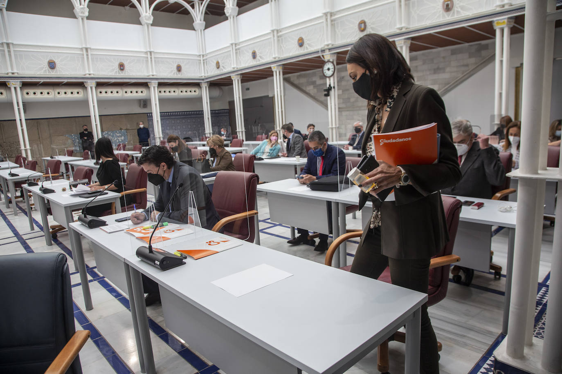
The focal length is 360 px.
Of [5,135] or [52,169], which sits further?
[5,135]

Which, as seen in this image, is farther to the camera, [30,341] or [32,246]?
[32,246]

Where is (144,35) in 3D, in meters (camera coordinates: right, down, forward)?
(-5.24, -5.82, 13.97)

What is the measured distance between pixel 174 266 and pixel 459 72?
1145 centimetres

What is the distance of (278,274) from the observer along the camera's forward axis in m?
1.64

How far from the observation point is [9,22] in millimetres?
11422

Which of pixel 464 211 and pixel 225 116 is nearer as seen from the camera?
pixel 464 211

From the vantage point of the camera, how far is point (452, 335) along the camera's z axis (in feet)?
7.92

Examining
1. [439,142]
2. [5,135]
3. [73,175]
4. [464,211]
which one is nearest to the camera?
[439,142]

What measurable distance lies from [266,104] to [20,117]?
9979 millimetres

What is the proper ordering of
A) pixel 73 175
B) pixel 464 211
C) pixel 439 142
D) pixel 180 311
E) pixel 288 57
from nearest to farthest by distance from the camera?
pixel 439 142
pixel 180 311
pixel 464 211
pixel 73 175
pixel 288 57

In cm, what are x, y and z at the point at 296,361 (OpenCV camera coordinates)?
(5, 50, 104)

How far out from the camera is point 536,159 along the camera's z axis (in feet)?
5.70

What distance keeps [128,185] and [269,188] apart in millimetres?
2044

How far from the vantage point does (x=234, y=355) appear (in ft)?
5.34

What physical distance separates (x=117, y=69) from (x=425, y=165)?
14.5 m

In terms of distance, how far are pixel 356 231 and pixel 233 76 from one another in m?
12.7

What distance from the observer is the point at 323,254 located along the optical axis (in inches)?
161

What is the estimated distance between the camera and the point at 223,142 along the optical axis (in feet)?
15.4

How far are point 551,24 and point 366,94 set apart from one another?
3.62ft

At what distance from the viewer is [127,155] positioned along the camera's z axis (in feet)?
16.8

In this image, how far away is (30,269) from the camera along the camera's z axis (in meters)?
1.50

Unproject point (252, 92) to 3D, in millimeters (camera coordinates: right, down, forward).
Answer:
(-1467, -4798, 18500)
